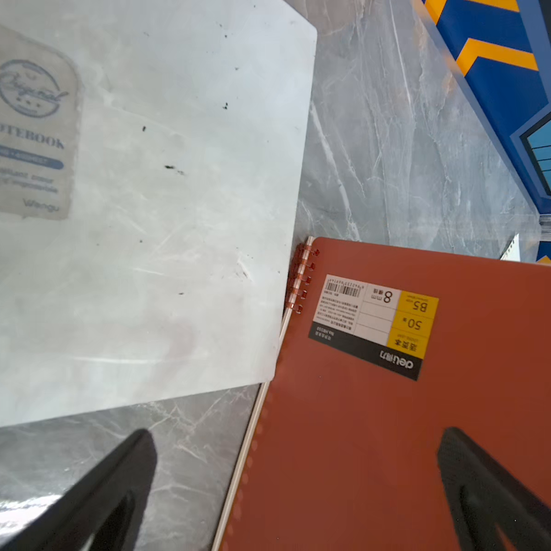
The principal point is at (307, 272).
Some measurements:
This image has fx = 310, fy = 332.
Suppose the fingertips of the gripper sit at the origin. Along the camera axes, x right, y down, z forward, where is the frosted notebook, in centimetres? (-7.6, -12.2, 5.1)
